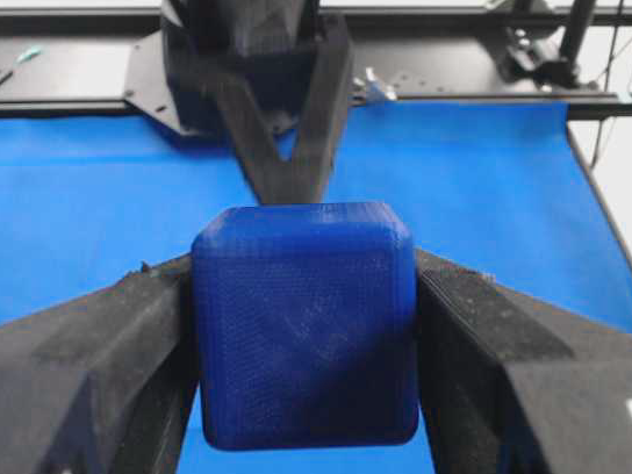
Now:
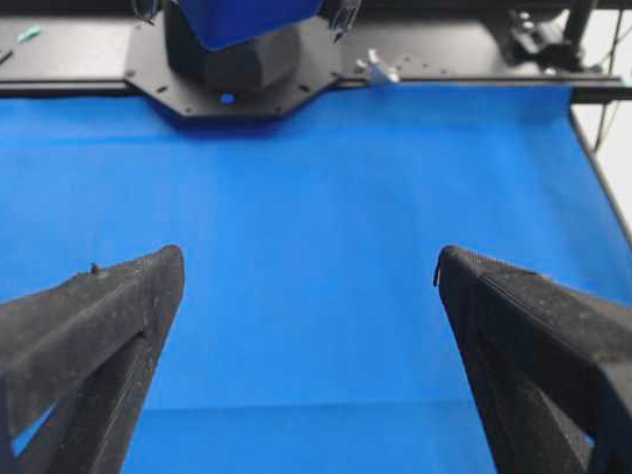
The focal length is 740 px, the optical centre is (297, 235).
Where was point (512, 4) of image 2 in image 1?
[508, 21]
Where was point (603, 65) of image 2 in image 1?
[599, 82]
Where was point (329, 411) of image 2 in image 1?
hidden
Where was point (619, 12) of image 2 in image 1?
[614, 28]
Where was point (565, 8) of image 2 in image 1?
[560, 25]
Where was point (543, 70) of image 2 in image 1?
[539, 87]
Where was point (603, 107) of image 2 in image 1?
[600, 124]
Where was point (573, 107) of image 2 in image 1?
[569, 124]
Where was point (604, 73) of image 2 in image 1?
[600, 90]
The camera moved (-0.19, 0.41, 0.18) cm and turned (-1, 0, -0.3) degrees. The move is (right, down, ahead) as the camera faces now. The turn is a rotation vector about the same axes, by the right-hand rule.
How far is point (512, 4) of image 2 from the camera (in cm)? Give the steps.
Match in image 1: (508, 21)
Lens distortion: small
Corrected for the turn = (508, 21) rotated by (1, 0, 0.3) degrees = (510, 8)
Shift in y = 8 - 4 = 4 px, too small to triangulate
Depth ≈ 81.7 cm
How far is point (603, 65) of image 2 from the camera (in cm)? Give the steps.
Match in image 1: (599, 82)
Lens distortion: small
Corrected for the turn = (599, 82) rotated by (1, 0, 0.3) degrees = (601, 70)
Shift in y = 70 - 65 = 5 px, too small to triangulate
Depth ≈ 75.0 cm
